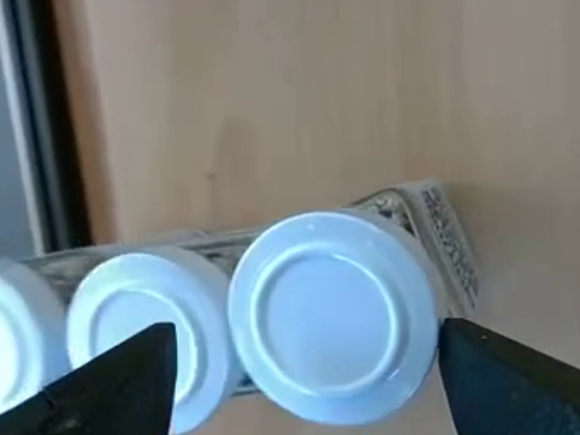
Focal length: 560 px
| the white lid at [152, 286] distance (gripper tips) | 3.9 centimeters |
